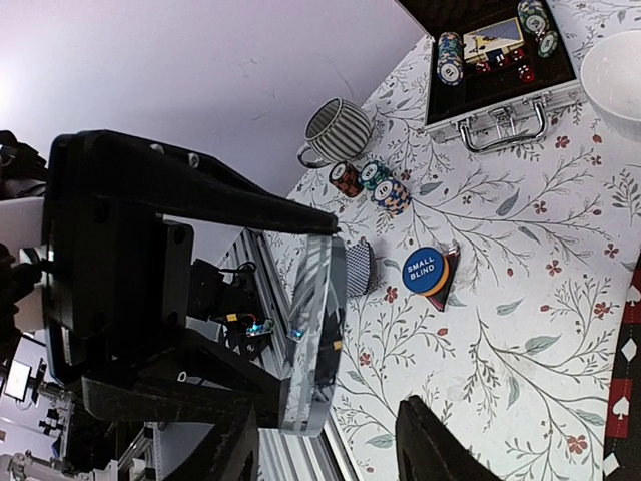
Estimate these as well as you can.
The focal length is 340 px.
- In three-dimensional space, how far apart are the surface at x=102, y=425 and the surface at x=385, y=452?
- around 380.3 centimeters
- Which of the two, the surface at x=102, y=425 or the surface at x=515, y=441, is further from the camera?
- the surface at x=102, y=425
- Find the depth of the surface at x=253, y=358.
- around 49.8 centimeters
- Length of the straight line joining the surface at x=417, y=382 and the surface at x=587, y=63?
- around 34.2 centimeters
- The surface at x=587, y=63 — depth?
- around 21.7 centimeters
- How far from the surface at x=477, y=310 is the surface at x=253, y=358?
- around 34.7 centimeters
